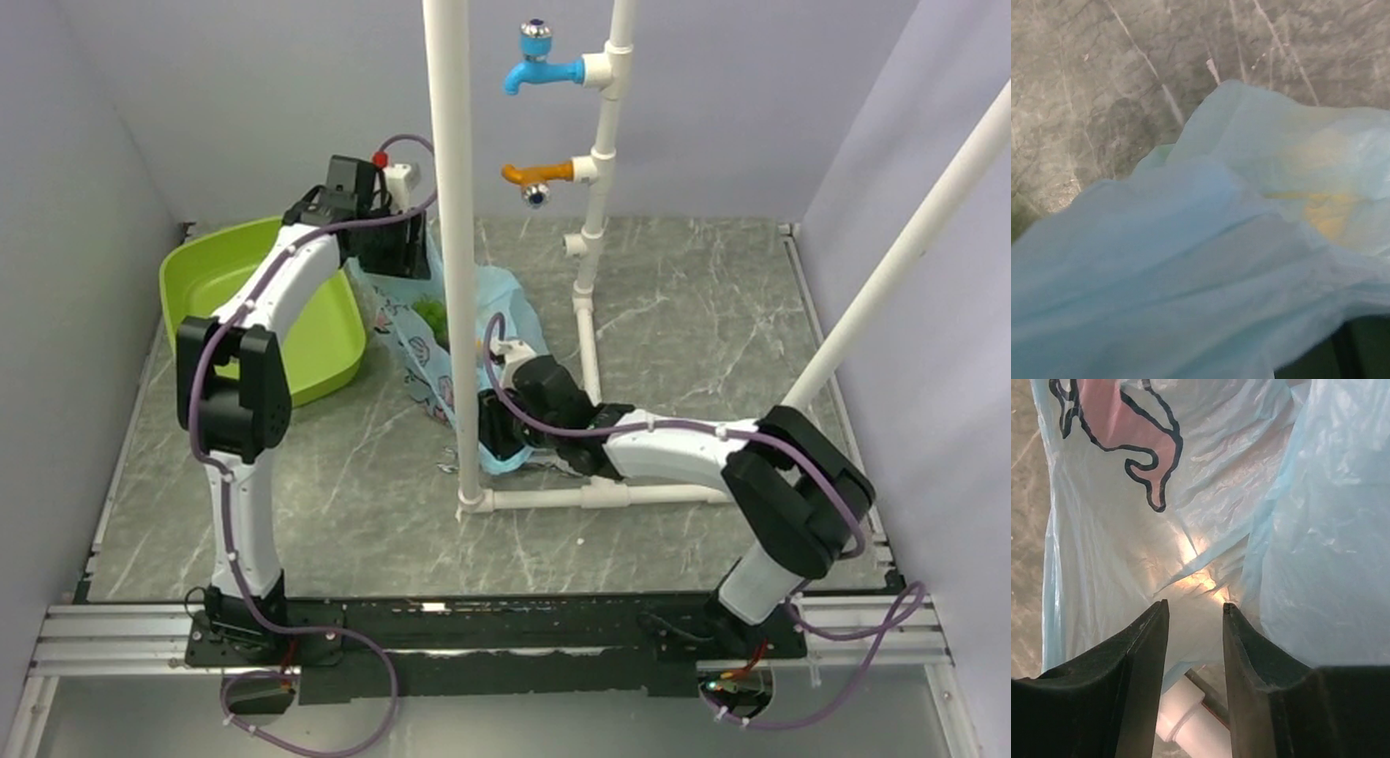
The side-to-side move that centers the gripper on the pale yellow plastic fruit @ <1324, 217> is 8.6 cm to the right.
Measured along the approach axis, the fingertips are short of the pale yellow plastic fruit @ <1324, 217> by 6.3 cm.
